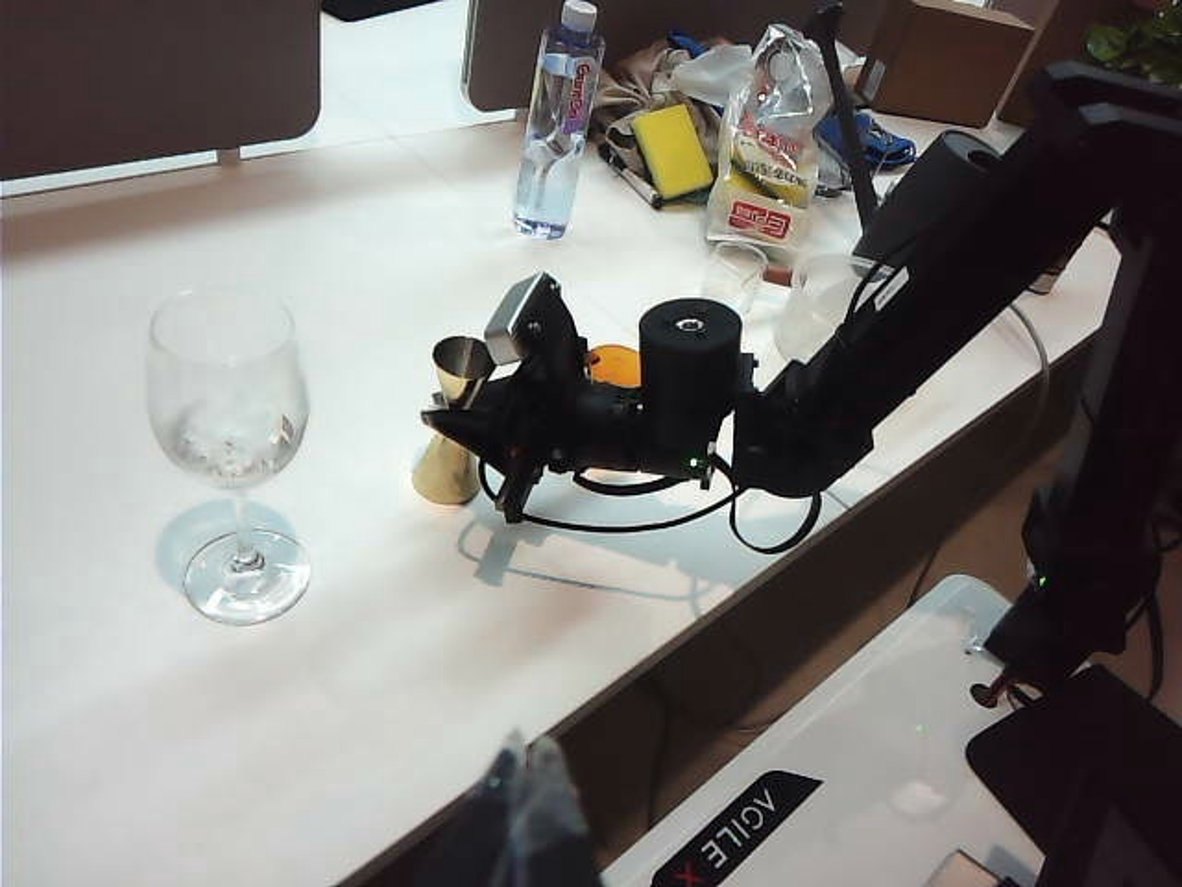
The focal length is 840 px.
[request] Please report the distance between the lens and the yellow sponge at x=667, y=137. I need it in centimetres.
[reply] Roughly 103.3 cm.
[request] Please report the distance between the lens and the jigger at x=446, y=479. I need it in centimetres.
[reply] Roughly 61.9 cm.
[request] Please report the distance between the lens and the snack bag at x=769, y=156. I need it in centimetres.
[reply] Roughly 98.1 cm.
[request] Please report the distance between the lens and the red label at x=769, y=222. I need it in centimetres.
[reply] Roughly 96.4 cm.
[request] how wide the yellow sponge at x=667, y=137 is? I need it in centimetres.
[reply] I'd say 7.5 cm.
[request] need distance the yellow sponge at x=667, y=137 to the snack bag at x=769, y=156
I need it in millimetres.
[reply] It's about 132 mm.
